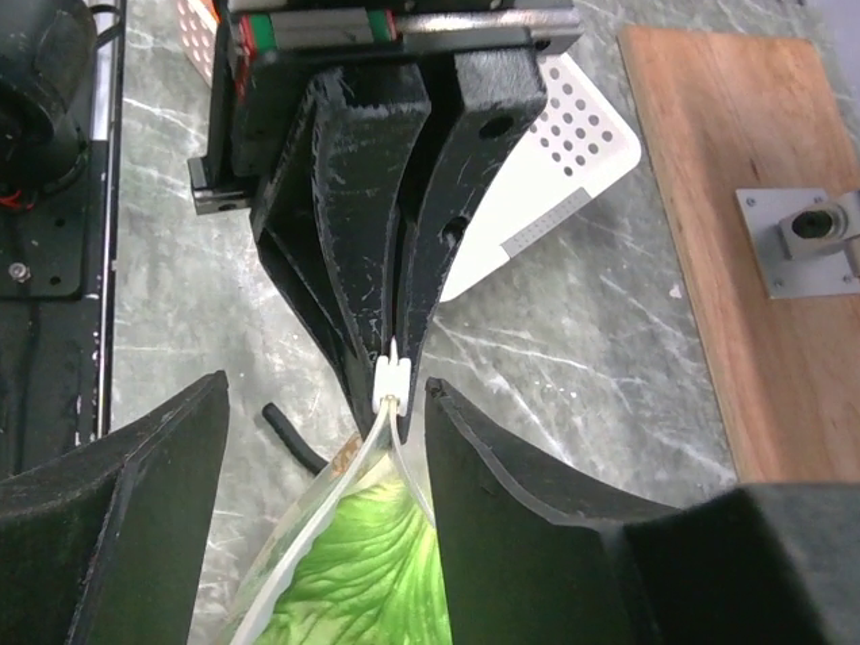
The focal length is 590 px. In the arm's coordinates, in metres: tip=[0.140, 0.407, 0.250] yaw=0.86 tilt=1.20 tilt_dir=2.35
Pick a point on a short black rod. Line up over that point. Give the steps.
Short black rod: at (288, 434)
Spot straight below the gripper: (262, 466)
Error right in the picture ≈ 0.016 m
Error up in the picture ≈ 0.019 m
Picture right, in the arm's axes = (cos(yaw), sin(yaw)) = (cos(0.86), sin(0.86)) = (0.652, 0.758)
Picture up, in the arm's axes = (-sin(yaw), cos(yaw)) = (-0.758, 0.652)
Move = error right × picture right + error up × picture up = 0.016 × (0.652, 0.758) + 0.019 × (-0.758, 0.652) = (-0.004, 0.025) m
New position = tip + move = (0.140, 0.407) + (-0.004, 0.025) = (0.136, 0.432) m
Length of the move = √((-0.004)² + 0.025²) = 0.025 m
Lined up before moving (within 0.02 m)? 0.025 ≥ 0.02, so no
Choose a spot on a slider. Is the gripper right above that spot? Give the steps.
Slider: at (391, 379)
Spot straight below the gripper: (262, 466)
Error right in the picture ≈ 0.023 m
Error up in the picture ≈ 0.008 m
Picture right, in the arm's axes = (cos(yaw), sin(yaw)) = (cos(0.86), sin(0.86)) = (0.652, 0.758)
Picture up, in the arm's axes = (-sin(yaw), cos(yaw)) = (-0.758, 0.652)
Move = error right × picture right + error up × picture up = 0.023 × (0.652, 0.758) + 0.008 × (-0.758, 0.652) = (0.009, 0.023) m
New position = tip + move = (0.140, 0.407) + (0.009, 0.023) = (0.149, 0.430) m
Length of the move = √(0.009² + 0.023²) = 0.025 m
Lined up (within 0.02 m)? 0.025 ≥ 0.02, so no
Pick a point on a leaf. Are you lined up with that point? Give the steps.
Leaf: at (371, 565)
Spot straight below the gripper: (262, 466)
Error right in the picture ≈ 0.027 m
Error up in the picture ≈ -0.045 m
Picture right, in the arm's axes = (cos(yaw), sin(yaw)) = (cos(0.86), sin(0.86)) = (0.652, 0.758)
Picture up, in the arm's axes = (-sin(yaw), cos(yaw)) = (-0.758, 0.652)
Move = error right × picture right + error up × picture up = 0.027 × (0.652, 0.758) + (-0.045) × (-0.758, 0.652) = (0.052, -0.009) m
New position = tip + move = (0.140, 0.407) + (0.052, -0.009) = (0.192, 0.398) m
Length of the move = √(0.052² + (-0.009)²) = 0.053 m
Lined up (within 0.02 m)? 0.053 ≥ 0.02, so no
